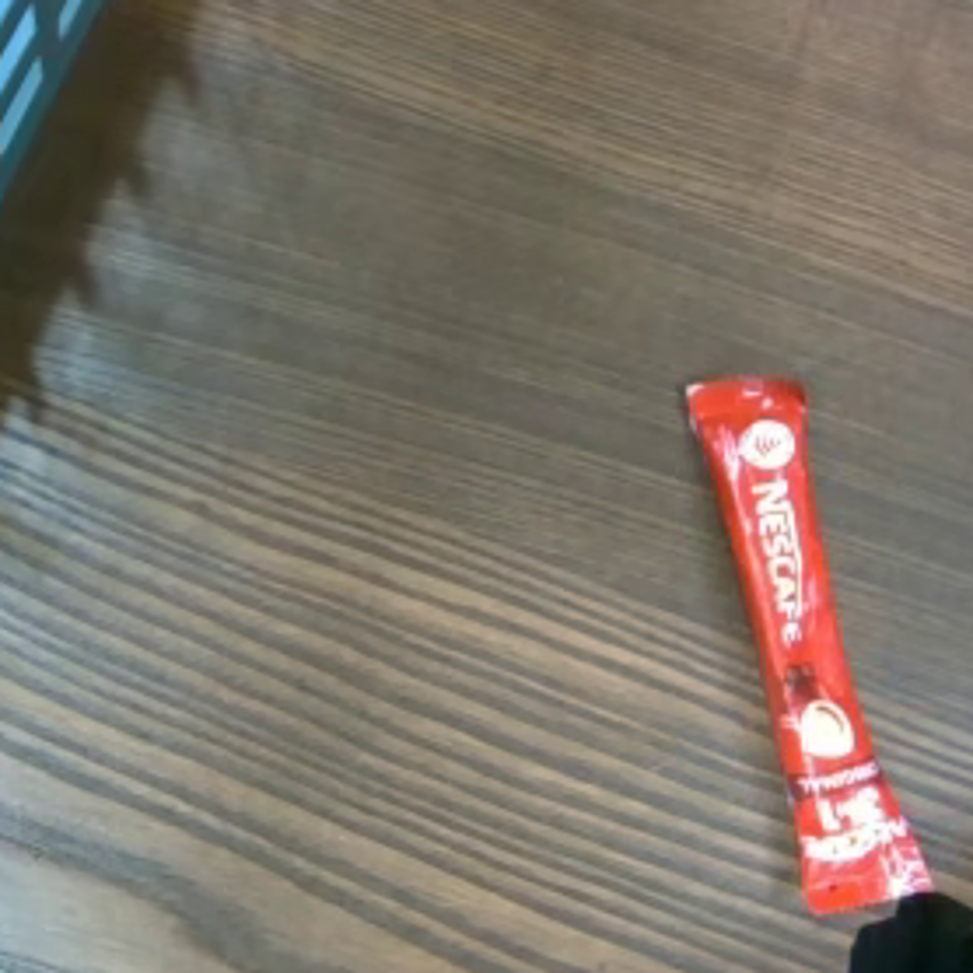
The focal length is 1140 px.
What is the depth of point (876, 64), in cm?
35.9
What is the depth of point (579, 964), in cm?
31.5
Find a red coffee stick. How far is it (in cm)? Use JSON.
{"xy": [866, 866], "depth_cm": 31.5}
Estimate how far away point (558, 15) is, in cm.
35.4
